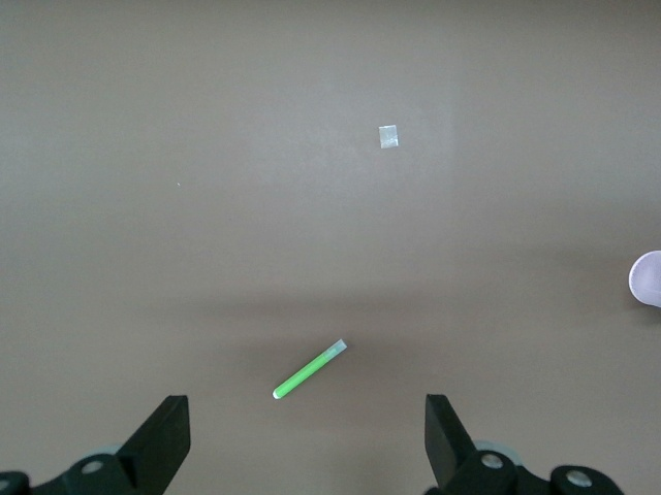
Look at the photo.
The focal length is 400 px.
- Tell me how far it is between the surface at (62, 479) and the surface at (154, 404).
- About 572 millimetres apart.
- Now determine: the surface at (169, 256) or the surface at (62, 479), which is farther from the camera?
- The surface at (169, 256) is further.
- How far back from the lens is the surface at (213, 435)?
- 610 millimetres, roughly.
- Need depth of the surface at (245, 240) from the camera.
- The surface at (245, 240) sits about 577 millimetres away.
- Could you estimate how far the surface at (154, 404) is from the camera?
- It's about 605 millimetres away.
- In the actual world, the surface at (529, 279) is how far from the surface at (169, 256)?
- Looks like 525 millimetres.
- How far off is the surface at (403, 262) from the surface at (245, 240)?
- About 230 millimetres apart.
